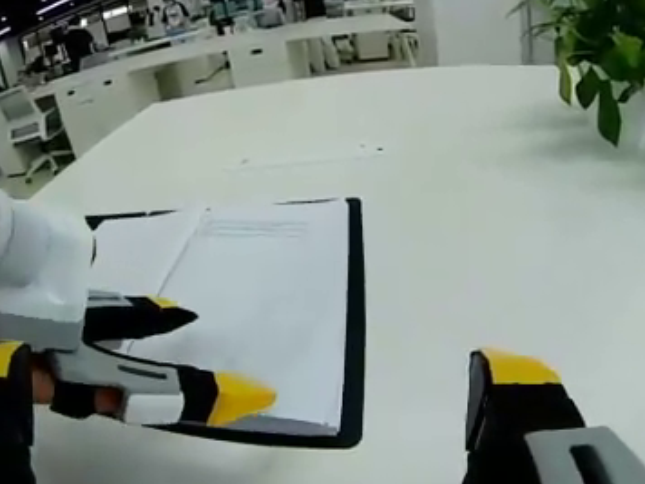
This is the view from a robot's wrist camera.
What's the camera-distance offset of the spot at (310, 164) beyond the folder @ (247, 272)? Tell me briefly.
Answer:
8.4 inches more distance.
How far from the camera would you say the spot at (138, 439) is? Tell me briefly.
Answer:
Maybe 9.4 inches.
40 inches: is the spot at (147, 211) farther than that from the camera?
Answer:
No
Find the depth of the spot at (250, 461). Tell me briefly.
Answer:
I'd estimate 9.0 inches.
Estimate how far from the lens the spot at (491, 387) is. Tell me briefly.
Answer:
It's roughly 3.6 inches from the lens.
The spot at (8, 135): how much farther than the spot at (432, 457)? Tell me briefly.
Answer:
86.3 inches, approximately.
